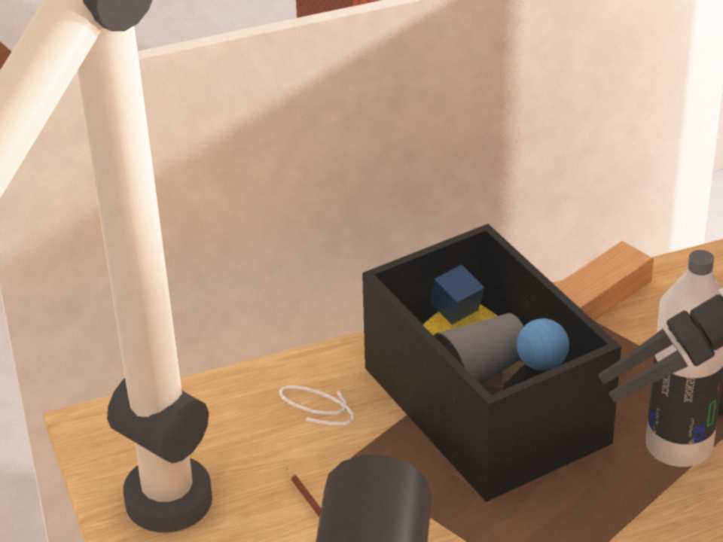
Query: Say the depth of the block at column 608, row 279.
A. 2.61 m
B. 5.08 m
Result: A. 2.61 m
Query: Pick the nearer of the cup at column 484, row 345 and the spot at pixel column 146, row 152.
A. the spot at pixel column 146, row 152
B. the cup at column 484, row 345
Result: A. the spot at pixel column 146, row 152
Query: checking depth order, the bottle at column 687, row 389 or the spot at pixel column 353, row 326 nearer the camera?
A. the bottle at column 687, row 389
B. the spot at pixel column 353, row 326
Result: A. the bottle at column 687, row 389
Query: depth from camera for the spot at pixel column 537, row 391
A. 3.76 m
B. 6.23 m
C. 2.27 m
D. 1.37 m
Result: C. 2.27 m
Query: Measure how far the bottle at column 687, row 389 and the cup at column 484, row 345 are from each other.
A. 0.26 m
B. 0.17 m
C. 0.11 m
Result: A. 0.26 m
Query: How far off is the block at column 608, row 279 from the spot at pixel column 169, row 232?
A. 0.63 m
B. 2.69 m
C. 1.30 m
Result: A. 0.63 m
Query: camera to the spot at pixel column 243, row 138 distance pls
A. 3.89 m
B. 2.55 m
Result: B. 2.55 m
